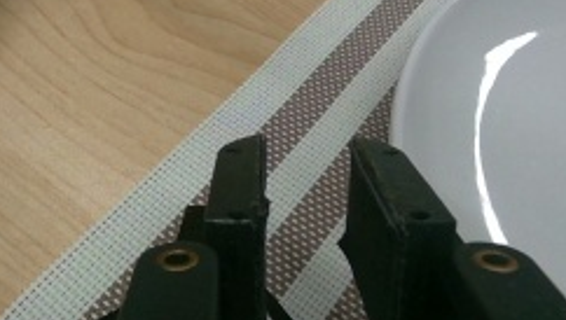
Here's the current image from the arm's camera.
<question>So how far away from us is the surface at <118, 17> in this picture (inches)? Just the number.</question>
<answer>6.5</answer>
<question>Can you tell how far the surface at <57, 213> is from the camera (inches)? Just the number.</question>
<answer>5.1</answer>
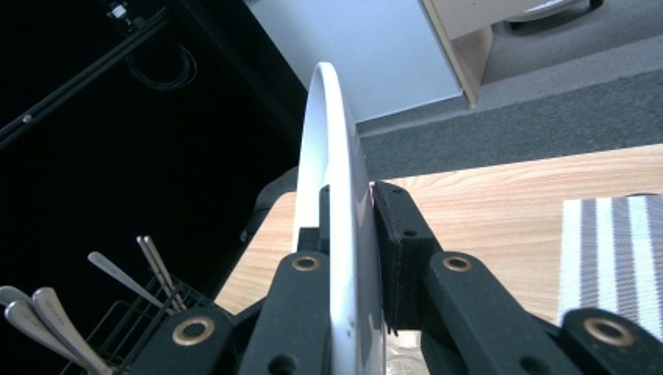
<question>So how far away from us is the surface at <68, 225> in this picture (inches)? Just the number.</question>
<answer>45.7</answer>
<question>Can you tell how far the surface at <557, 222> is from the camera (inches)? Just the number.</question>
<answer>12.7</answer>
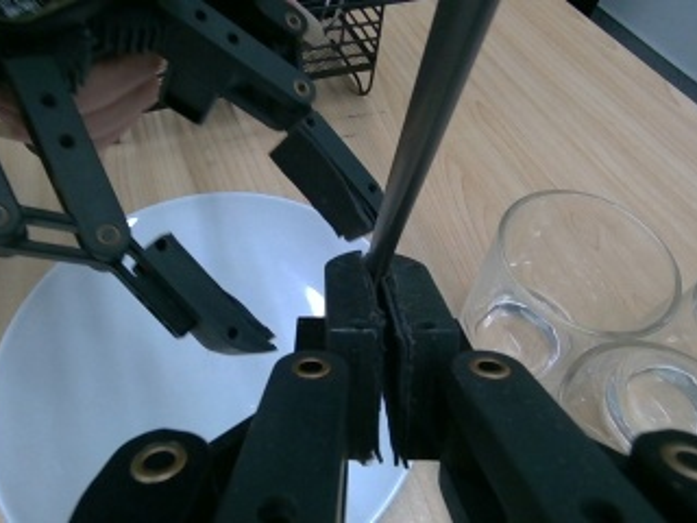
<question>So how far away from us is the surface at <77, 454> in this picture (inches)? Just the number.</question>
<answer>7.9</answer>
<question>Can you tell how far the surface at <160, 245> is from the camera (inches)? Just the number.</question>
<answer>4.4</answer>
